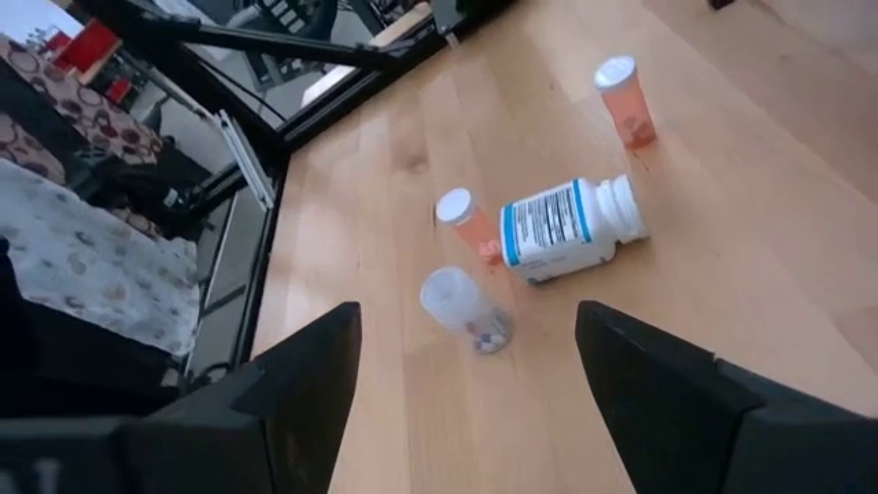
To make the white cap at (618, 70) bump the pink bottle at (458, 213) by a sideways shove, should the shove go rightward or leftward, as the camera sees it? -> leftward
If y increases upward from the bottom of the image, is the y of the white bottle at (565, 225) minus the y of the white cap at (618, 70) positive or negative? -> negative
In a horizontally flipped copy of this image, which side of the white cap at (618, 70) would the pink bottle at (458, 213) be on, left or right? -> right
